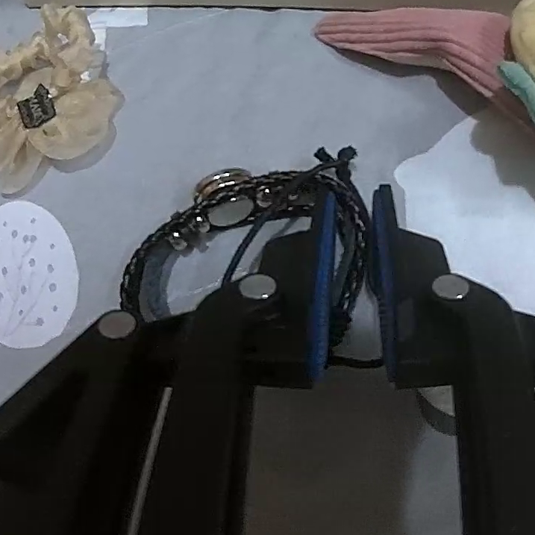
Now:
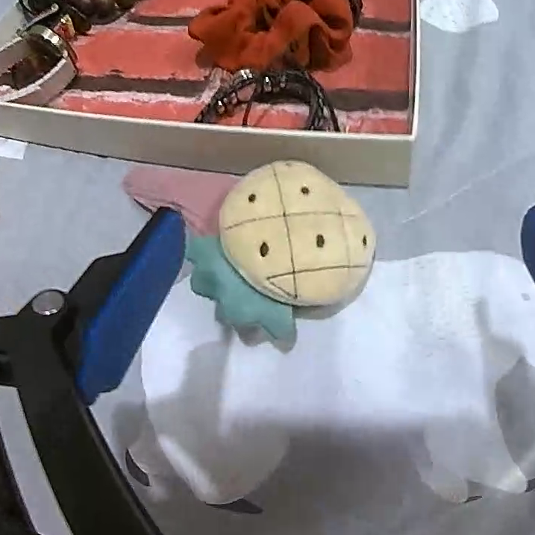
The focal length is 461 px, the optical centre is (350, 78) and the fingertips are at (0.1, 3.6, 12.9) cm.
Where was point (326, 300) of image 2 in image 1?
out of view
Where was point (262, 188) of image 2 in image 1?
out of view
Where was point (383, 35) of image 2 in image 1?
out of view
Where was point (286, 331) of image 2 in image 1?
out of view
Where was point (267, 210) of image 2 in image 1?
out of view
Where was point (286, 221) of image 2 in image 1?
out of view
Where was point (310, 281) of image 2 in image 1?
out of view
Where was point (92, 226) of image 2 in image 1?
[287, 85]
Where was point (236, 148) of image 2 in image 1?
out of view
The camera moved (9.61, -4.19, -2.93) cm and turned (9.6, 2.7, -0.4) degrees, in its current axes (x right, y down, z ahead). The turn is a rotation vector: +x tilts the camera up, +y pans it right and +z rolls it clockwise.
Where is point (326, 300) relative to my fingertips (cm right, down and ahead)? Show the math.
In image 1: out of view, so can't triangulate
Depth by eye: about 15.1 cm
Right of the camera: about -0.8 cm
Down from the camera: about 7.9 cm
Offset = (right, down, depth) - fingertips = (-0.8, 7.9, 15.1) - (0.1, 3.6, 12.9) = (-0.9, 4.3, 2.2) cm
Would the fingertips close on that exact spot? no
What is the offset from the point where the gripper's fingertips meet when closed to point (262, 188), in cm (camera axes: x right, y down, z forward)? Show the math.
In image 1: out of view, so can't triangulate
Depth by eye: about 16.9 cm
Right of the camera = (x - centre x) * depth / focal length = (262 - 350) * 16.9 / 461 = -3.2 cm
Down from the camera = (y - centre y) * depth / focal length = (188 - 78) * 16.9 / 461 = 4.0 cm
Offset = (right, down, depth) - fingertips = (-3.2, 4.0, 16.9) - (0.1, 3.6, 12.9) = (-3.3, 0.4, 4.0) cm
Would the fingertips close on that exact spot? no
